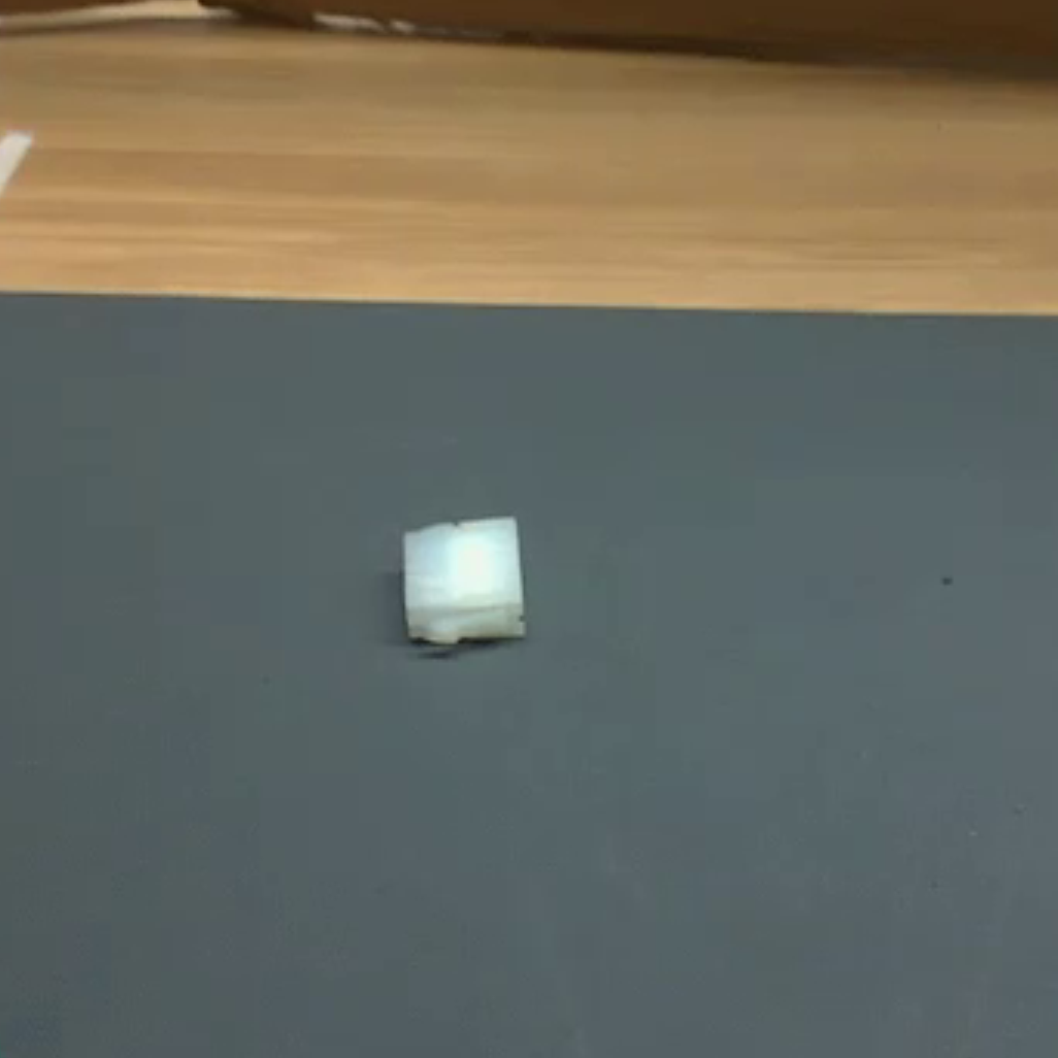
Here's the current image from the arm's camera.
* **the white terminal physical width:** 2.4 centimeters.
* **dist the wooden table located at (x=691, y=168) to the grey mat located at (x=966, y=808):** 23.6 centimeters.
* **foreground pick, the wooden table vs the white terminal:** The white terminal.
